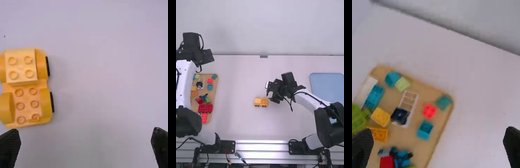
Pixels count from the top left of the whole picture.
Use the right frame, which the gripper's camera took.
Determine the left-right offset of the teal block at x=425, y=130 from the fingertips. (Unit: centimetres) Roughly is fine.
left: 3
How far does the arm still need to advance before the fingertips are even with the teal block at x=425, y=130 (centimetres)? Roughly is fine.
19
